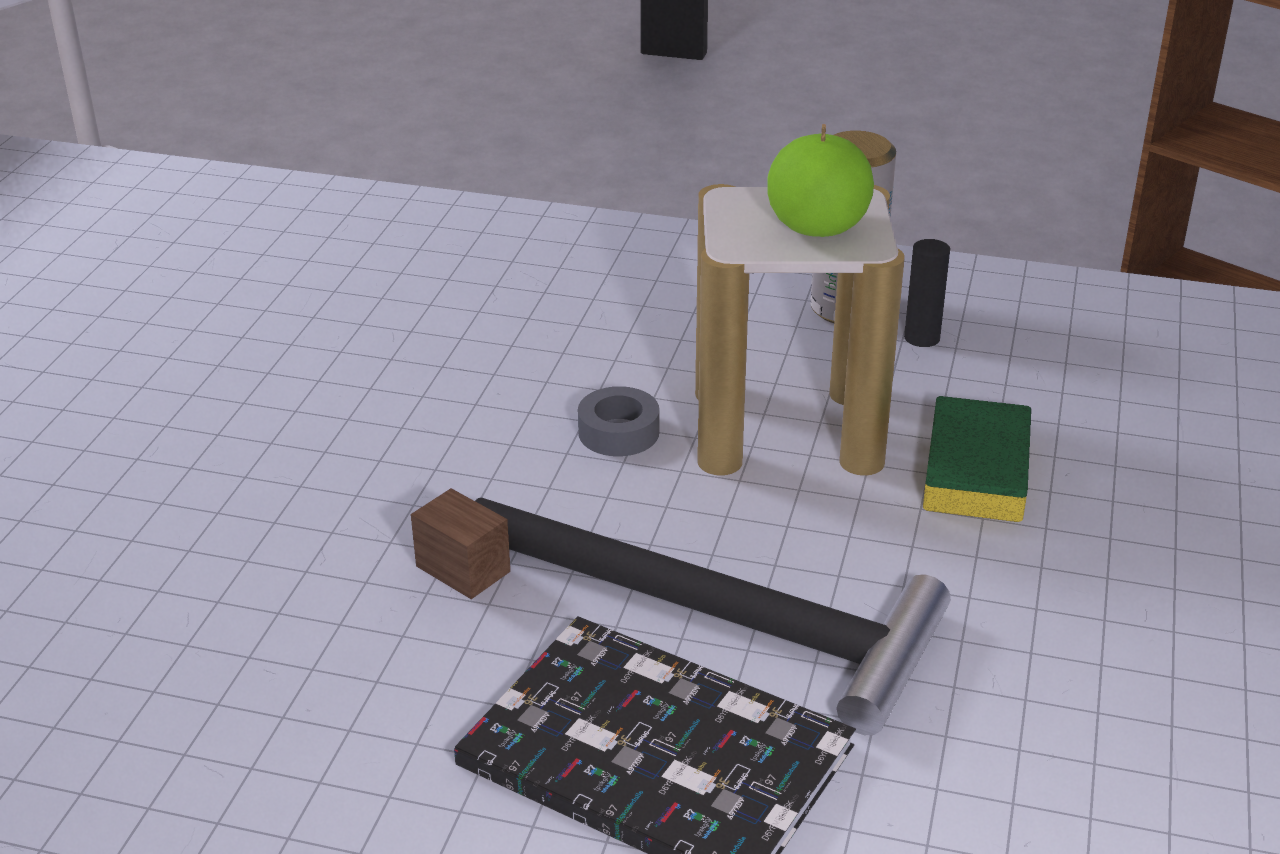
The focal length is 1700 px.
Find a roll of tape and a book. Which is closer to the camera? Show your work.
Roll of tape: at (618, 433), depth ≈ 110.3 cm
Book: at (655, 747), depth ≈ 88.3 cm
Depths: 88.3 < 110.3
Closer to the camera: book
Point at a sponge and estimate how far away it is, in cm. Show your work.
Location: (978, 459)
Endpoints: (929, 452), (1028, 464)
Span in the image = √((1028 - 929)² + (464 - 452)²) = 100 px
Actual span ≈ 6.1 cm
Depth = focal length · actual span / span in the image = 1700 · 6.1 / 100 = 103.7 cm
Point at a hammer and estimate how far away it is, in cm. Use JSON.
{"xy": [756, 608], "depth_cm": 95.9}
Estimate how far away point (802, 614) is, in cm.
95.0
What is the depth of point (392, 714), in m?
0.921
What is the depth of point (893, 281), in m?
1.015
